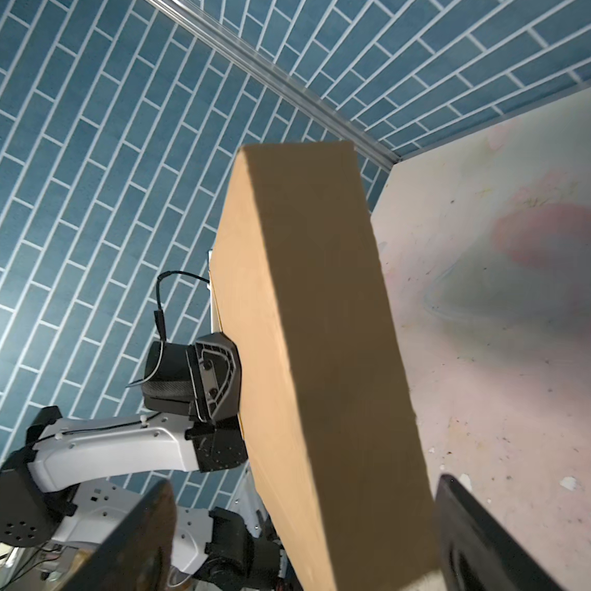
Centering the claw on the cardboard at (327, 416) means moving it 1.0 cm to the right and 0.6 cm up.
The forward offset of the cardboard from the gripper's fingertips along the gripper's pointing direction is 2.1 cm.
